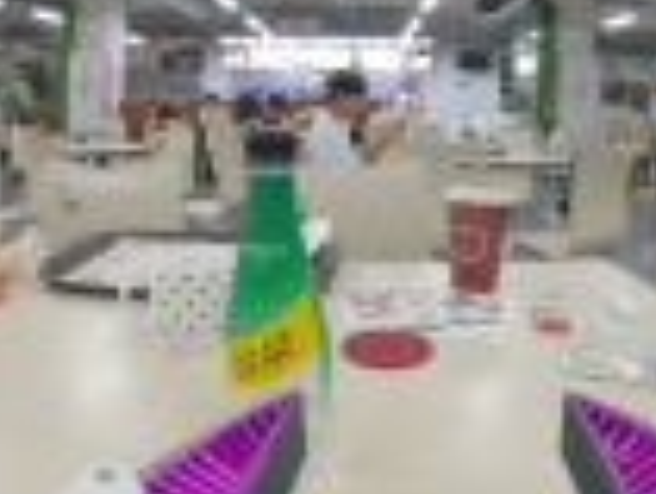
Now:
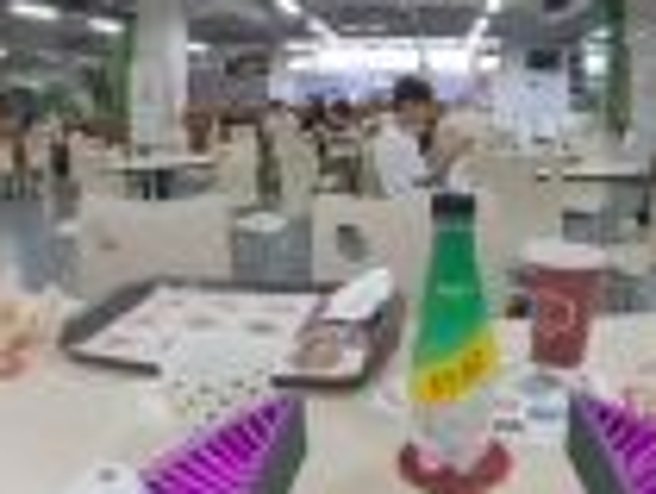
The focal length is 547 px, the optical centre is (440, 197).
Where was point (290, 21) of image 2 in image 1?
[226, 16]
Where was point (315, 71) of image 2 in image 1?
[248, 68]
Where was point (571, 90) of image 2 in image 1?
[502, 91]
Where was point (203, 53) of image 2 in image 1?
[139, 46]
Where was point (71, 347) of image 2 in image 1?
[53, 277]
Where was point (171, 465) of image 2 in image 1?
on the gripper
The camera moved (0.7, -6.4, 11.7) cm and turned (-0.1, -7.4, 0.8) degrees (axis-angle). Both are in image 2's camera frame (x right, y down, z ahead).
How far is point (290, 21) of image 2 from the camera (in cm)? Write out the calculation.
Same point in image 1: (226, 16)
Lens distortion: too large to triangulate
Depth ≈ 757.7 cm
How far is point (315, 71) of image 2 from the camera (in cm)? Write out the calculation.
Same point in image 1: (248, 68)
Lens distortion: too large to triangulate
Depth ≈ 762.6 cm
